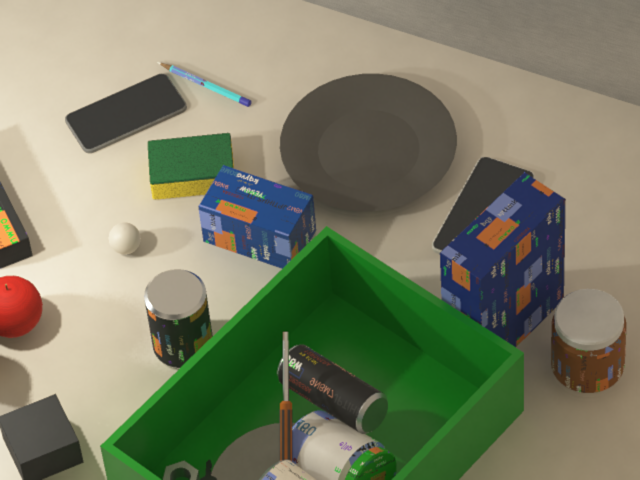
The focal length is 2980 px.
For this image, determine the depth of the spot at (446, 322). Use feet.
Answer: 11.5 ft
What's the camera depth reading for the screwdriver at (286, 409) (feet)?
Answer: 11.2 ft
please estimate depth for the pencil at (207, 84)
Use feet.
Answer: 12.7 ft
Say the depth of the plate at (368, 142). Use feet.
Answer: 12.5 ft
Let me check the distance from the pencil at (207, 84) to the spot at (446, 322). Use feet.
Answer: 1.8 ft
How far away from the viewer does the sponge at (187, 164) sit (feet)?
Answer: 12.3 ft
